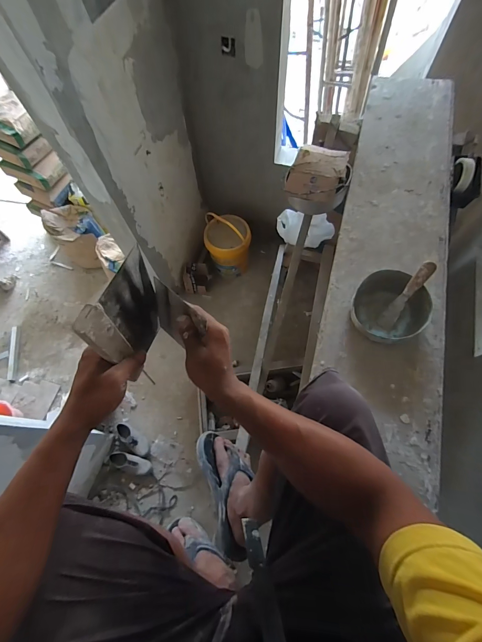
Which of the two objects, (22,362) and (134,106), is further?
(22,362)

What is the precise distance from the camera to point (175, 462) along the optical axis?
70.54 inches

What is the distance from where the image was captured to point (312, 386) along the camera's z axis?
1.463ft

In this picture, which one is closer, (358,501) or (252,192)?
(358,501)

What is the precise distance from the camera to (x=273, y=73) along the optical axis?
139.6 cm

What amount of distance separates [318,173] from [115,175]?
0.86 m

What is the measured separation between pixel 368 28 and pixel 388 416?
1823mm

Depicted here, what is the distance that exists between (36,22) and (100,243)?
1.28 m

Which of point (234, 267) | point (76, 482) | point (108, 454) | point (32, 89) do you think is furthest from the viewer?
point (234, 267)

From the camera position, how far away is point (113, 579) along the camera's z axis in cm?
32.3

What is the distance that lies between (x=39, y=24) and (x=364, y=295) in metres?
1.11

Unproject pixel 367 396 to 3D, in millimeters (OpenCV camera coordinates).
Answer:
(271, 162, 627)

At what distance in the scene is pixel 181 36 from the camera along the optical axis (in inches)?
52.58

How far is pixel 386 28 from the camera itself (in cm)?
152.3

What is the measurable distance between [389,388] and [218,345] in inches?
17.16

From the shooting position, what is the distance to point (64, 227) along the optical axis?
2086mm

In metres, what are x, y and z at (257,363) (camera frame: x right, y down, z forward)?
(0.060, 0.154, 1.068)

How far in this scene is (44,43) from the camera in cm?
81.4

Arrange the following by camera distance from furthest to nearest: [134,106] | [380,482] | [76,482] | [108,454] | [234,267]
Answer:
1. [234,267]
2. [108,454]
3. [76,482]
4. [134,106]
5. [380,482]

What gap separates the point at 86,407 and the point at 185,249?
1.92 metres

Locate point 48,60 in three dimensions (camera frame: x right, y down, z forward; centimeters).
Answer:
(-55.0, -74.5, 83.6)

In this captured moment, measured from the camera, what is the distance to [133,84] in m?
1.18
